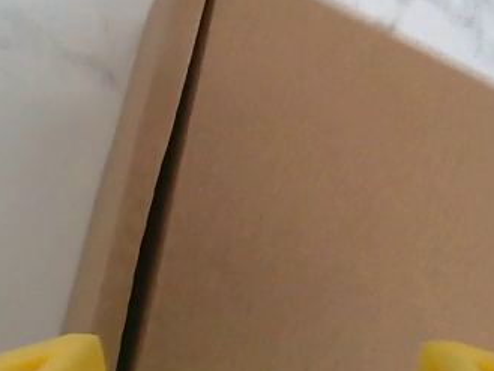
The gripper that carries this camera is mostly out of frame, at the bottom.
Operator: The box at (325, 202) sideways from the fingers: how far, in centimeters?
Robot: 1.5 cm right
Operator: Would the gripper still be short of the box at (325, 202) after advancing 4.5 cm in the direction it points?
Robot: yes
